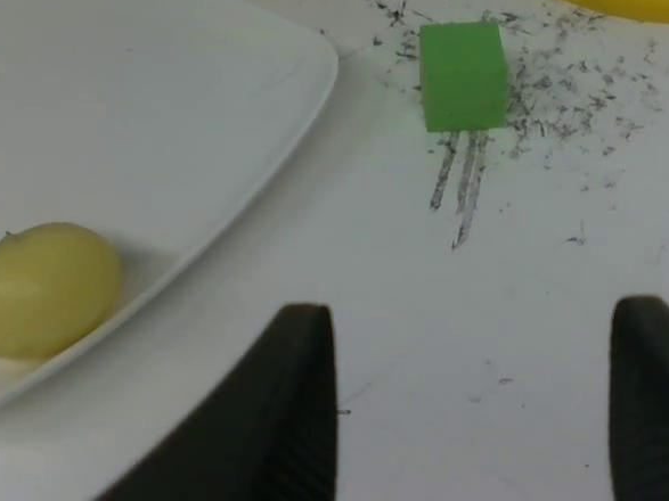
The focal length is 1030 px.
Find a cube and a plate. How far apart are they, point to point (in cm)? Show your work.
Cube: pixel (459, 55), depth ≈ 44.0 cm
Plate: pixel (45, 87), depth ≈ 46.5 cm
Difference across the image ≈ 18.6 cm
Depth difference = 46.5 - 44.0 = 2.5 cm
Distance = √(difference across the image² + depth difference²) = √(18.6² + 2.5²) = 18.8 cm
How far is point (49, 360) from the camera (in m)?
0.353
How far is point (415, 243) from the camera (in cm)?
40.9
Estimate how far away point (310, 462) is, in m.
0.099
